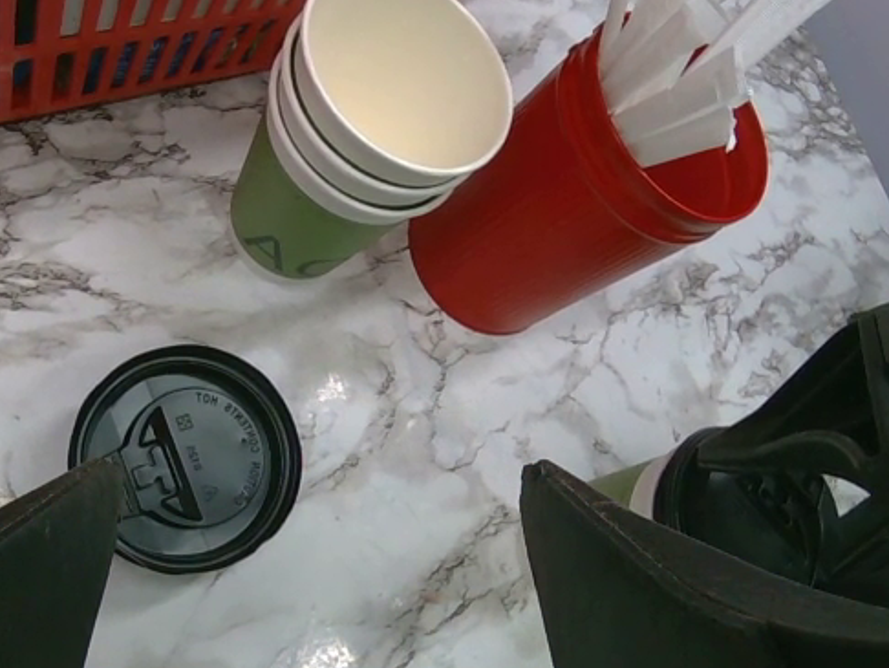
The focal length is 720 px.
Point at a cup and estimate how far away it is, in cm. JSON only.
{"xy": [403, 83], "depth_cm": 26.7}
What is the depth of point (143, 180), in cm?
36.1
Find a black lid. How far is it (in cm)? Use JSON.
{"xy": [200, 430], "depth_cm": 30.2}
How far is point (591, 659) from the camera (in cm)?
10.8
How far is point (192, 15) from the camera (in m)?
0.314
